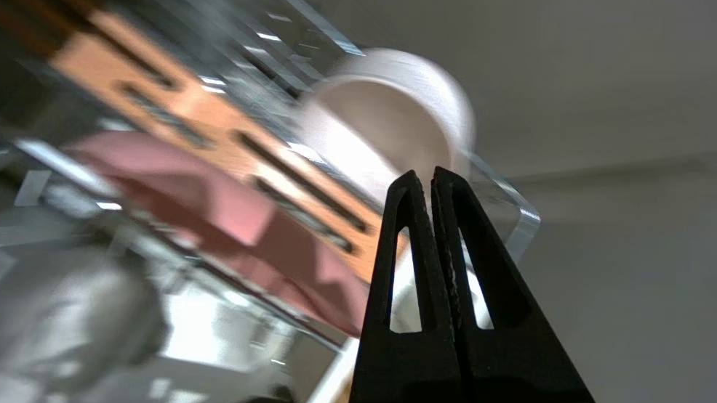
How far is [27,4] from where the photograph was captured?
0.297m

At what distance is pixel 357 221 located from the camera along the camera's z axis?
1.097ft

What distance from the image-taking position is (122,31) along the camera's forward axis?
30.4 cm

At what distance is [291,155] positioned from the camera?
322 millimetres

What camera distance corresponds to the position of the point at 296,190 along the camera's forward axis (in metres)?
0.326

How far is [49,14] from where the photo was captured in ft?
0.977

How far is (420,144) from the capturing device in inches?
13.89

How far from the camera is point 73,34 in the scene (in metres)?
0.301

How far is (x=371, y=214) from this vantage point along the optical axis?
0.337m
